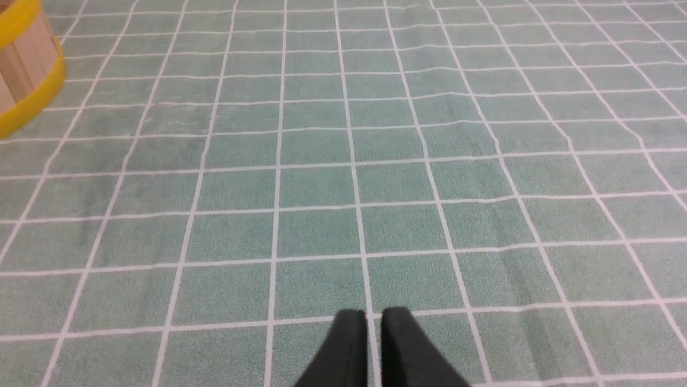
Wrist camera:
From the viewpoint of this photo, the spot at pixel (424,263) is 28.6 centimetres away.
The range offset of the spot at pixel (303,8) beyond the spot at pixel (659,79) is 11.7 centimetres.
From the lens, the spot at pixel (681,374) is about 23.4 centimetres away.
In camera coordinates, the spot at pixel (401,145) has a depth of 36.9 centimetres.
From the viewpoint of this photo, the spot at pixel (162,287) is 27.7 centimetres away.
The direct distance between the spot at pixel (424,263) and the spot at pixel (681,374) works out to 12.5 centimetres.
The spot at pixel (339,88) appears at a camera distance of 42.7 centimetres.
